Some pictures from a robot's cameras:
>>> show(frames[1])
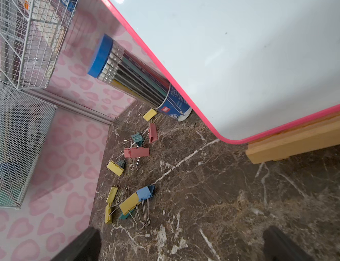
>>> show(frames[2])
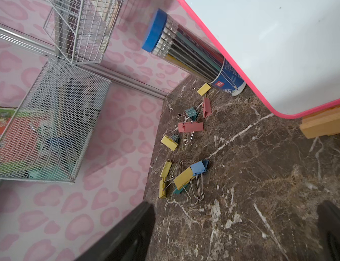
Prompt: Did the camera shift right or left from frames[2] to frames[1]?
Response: right

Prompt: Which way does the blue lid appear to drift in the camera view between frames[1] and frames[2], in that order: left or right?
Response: right

